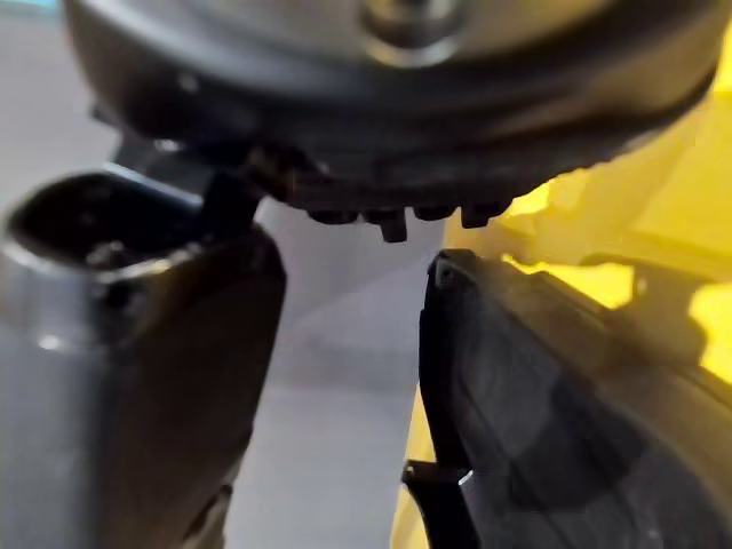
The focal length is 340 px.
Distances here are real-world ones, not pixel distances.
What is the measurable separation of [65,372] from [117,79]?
0.042 metres

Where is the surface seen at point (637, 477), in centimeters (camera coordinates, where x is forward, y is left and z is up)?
(5.2, -3.9, -2.9)

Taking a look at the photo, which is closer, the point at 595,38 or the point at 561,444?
the point at 595,38

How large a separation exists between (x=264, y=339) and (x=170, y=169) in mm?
33

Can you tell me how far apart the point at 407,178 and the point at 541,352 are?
1.66 inches

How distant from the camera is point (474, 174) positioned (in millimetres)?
63

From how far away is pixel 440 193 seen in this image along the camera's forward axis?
72 mm

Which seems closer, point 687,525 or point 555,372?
point 687,525

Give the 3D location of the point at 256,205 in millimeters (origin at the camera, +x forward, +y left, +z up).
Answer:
(63, 22, 14)

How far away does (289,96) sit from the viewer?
50 mm

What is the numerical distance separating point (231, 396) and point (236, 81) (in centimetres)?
5.2

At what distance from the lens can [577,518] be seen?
0.204 feet

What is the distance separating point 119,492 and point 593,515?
0.251 feet

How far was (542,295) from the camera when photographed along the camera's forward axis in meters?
0.084

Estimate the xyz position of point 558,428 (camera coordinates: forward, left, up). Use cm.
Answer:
(6.4, -3.4, -2.7)

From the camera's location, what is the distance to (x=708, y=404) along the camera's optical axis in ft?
0.170

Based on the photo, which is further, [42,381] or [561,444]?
[561,444]

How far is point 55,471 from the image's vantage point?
0.046 meters

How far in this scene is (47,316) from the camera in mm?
41

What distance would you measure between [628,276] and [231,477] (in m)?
0.122

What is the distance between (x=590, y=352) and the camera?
0.067m
